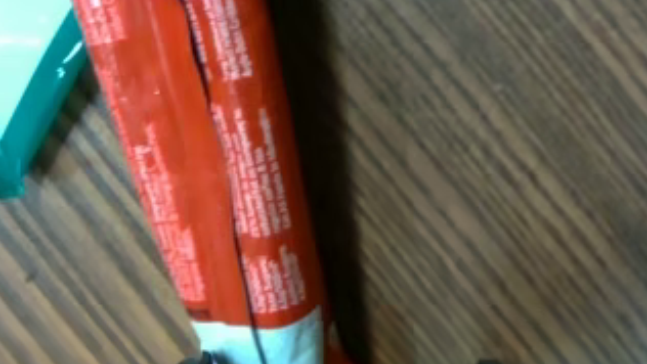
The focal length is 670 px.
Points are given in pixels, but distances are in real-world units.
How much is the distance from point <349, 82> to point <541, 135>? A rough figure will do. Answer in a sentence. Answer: My estimate is 1 inch.
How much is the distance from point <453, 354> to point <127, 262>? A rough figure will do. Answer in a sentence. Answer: My estimate is 2 inches.
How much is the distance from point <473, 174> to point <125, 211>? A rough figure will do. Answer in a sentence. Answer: My estimate is 2 inches.
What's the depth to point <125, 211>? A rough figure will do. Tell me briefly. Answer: Somewhere near 5 inches.
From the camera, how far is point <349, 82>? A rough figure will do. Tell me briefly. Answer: 4 inches from the camera.
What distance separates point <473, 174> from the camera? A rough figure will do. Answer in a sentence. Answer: The depth is 4 inches.
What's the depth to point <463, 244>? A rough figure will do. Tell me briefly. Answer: Looks like 4 inches.
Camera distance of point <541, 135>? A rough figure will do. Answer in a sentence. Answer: It's about 3 inches away.
